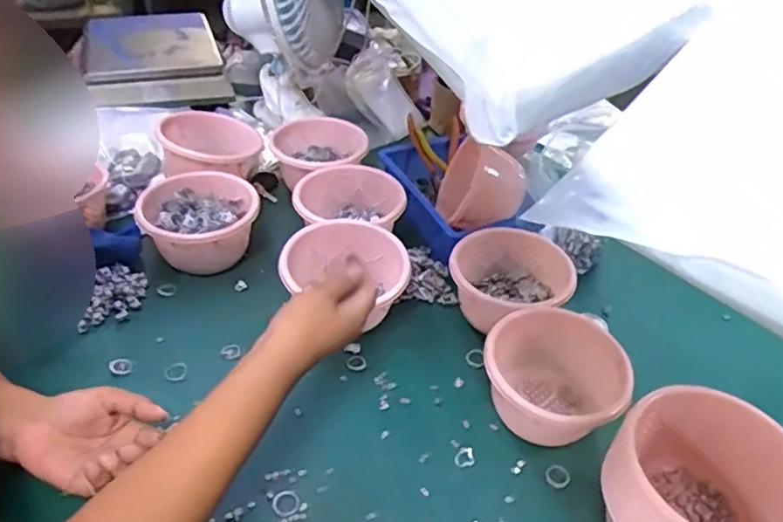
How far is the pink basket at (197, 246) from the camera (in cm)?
81.4
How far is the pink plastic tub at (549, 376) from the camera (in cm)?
65.7
